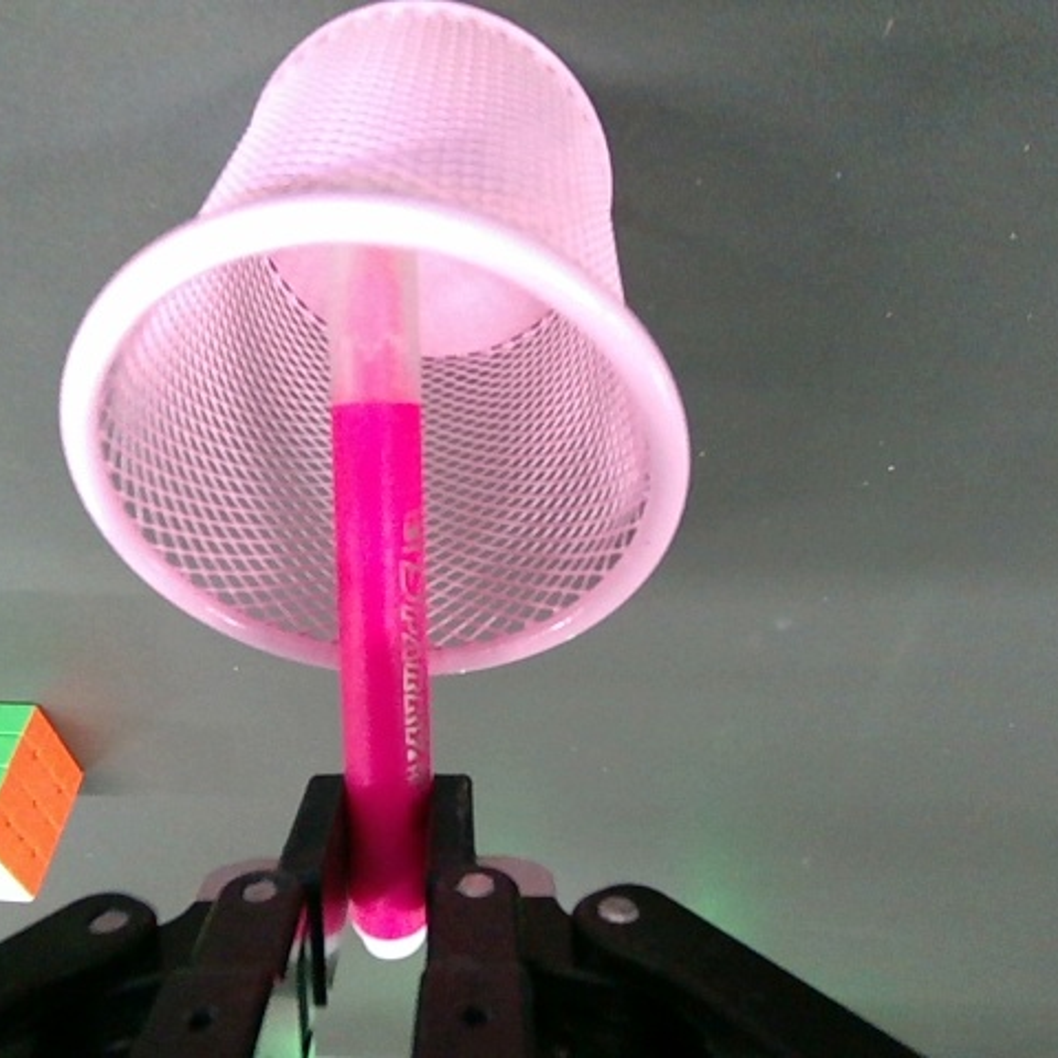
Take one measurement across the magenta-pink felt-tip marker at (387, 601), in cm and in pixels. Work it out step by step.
Physical span ≈ 1.5 cm
Opposite edges: (338, 603), (428, 601)
Span in pixels = √((428 - 338)² + (603 - 601)²) = 90 px
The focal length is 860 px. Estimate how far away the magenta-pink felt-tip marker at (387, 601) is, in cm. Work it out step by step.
Distance = focal length · physical span / span in pixels = 860 · 1.5 / 90 = 14.3 cm
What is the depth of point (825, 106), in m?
0.172
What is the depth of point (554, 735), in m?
0.347
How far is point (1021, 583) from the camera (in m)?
0.267
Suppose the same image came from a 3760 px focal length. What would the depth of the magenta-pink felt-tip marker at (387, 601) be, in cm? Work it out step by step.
Distance = focal length · physical span / span in pixels = 3760 · 1.5 / 90 = 62.7 cm
